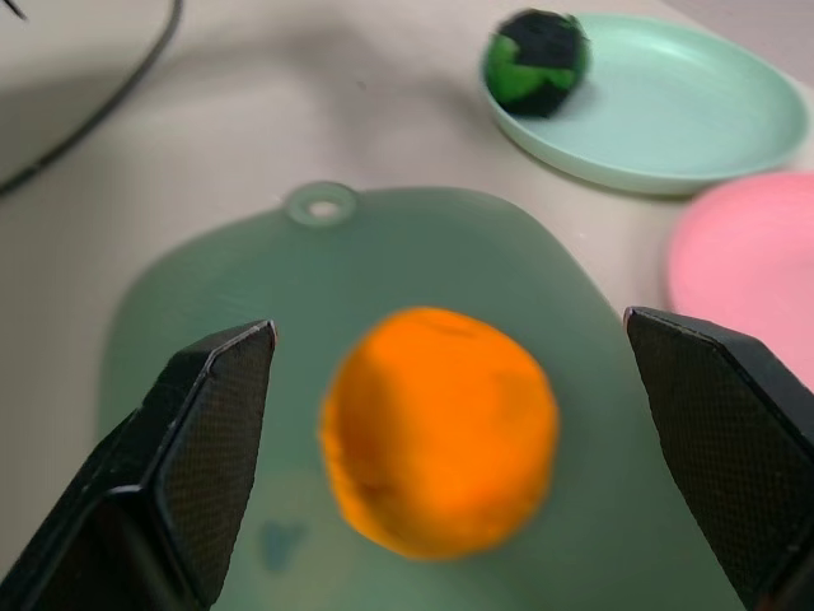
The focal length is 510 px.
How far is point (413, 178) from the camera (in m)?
0.283
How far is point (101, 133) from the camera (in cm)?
30.9
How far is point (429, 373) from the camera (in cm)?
14.0
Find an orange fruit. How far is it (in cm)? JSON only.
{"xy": [439, 427], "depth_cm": 13.0}
